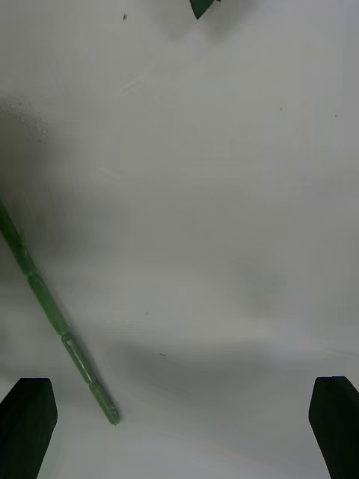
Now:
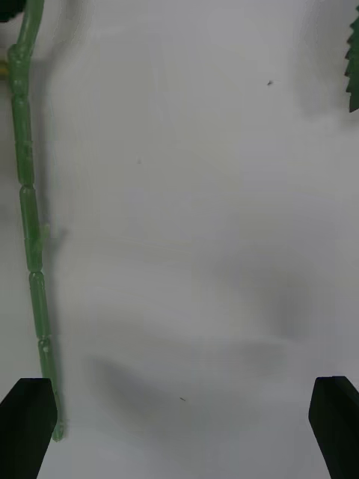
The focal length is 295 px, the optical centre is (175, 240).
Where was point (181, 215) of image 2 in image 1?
[92, 177]
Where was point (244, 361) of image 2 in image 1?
[202, 304]
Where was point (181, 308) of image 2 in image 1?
[126, 267]
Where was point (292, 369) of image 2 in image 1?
[250, 302]
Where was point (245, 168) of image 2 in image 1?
[133, 113]
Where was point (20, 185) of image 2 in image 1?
out of view
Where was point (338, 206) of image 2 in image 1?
[234, 124]
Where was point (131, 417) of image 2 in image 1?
[122, 381]
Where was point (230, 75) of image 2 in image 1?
[85, 23]
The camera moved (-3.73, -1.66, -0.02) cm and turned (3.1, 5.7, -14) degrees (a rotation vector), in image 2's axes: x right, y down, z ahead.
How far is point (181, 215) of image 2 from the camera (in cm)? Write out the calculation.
Same point in image 1: (92, 177)
Lens distortion: small
With the camera's turn undone = (92, 177) rotated by (-3.1, -5.7, 14) degrees = (77, 170)
Disparity in x = 77 - 181 = -104 px
Pixels from centre = 77 - 175 = -98 px
Depth = (focal length · move right - pixels from centre · move ahead) / disparity = (295 · (-3.73) - (-98) · (-0.02)) / (-104) = (-1100.35 - 1.96) / (-104) = -1102.31 / (-104) = 10.6 cm
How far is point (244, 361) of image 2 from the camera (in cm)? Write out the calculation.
Same point in image 1: (202, 304)
Lens distortion: small
With the camera's turn undone = (202, 304) rotated by (-3.1, -5.7, 14) degrees = (155, 322)
Disparity in x = 155 - 244 = -89 px
Pixels from centre = 155 - 175 = -20 px
Depth = (focal length · move right - pixels from centre · move ahead) / disparity = (295 · (-3.73) - (-20) · (-0.02)) / (-89) = (-1100.35 - 0.4) / (-89) = -1100.75 / (-89) = 12.4 cm
